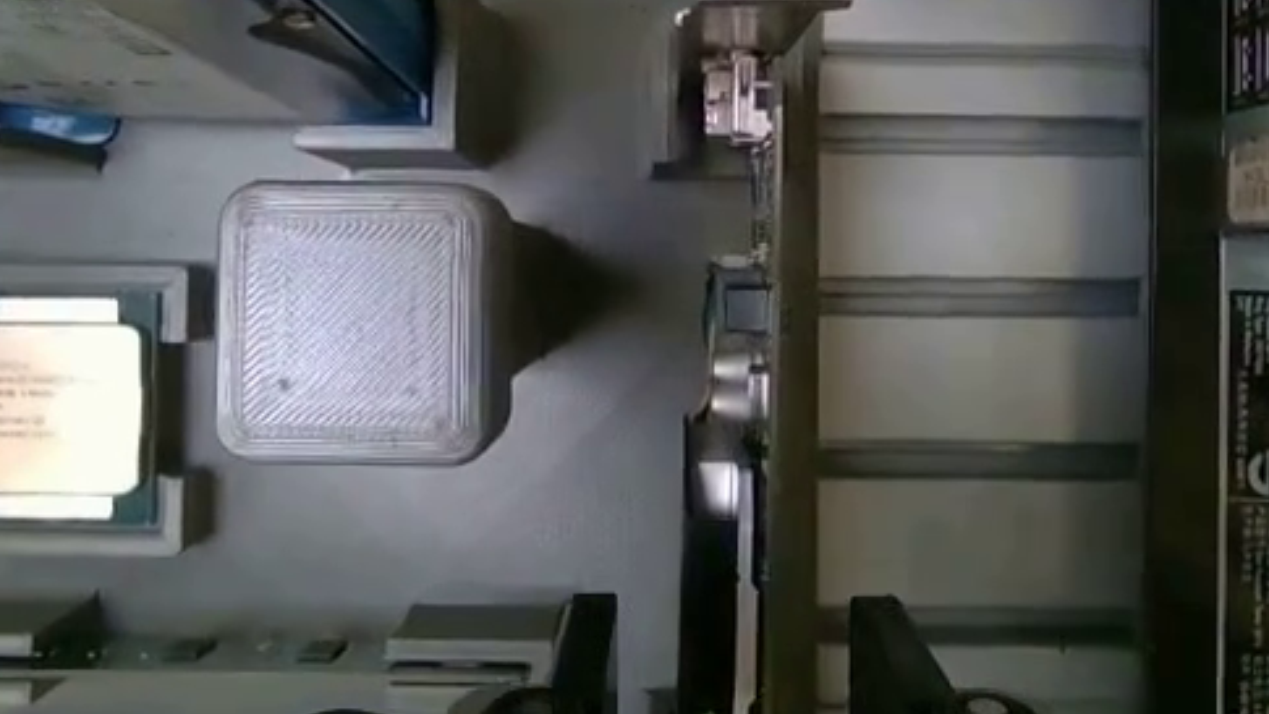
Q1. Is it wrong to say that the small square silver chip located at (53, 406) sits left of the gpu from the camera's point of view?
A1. no

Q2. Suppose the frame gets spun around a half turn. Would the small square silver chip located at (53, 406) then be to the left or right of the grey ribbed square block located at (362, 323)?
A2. right

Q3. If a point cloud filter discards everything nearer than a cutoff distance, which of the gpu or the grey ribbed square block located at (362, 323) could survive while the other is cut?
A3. the gpu

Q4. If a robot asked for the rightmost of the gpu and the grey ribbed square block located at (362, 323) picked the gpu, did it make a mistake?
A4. no

